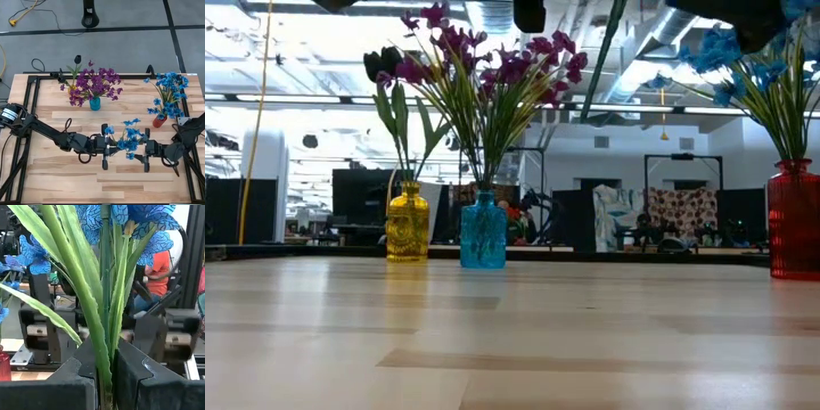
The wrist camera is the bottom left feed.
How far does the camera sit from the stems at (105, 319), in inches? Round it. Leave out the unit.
3
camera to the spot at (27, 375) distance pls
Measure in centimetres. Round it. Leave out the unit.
48
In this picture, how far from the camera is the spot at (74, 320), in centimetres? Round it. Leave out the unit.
18
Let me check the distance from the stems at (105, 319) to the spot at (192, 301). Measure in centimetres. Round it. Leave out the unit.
44
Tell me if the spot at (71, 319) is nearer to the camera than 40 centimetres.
Yes
